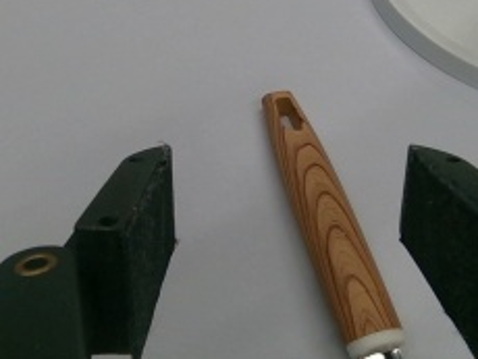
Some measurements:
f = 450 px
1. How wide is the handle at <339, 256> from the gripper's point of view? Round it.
Just about 2 cm.
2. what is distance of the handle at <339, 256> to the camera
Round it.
Its depth is about 16 cm.
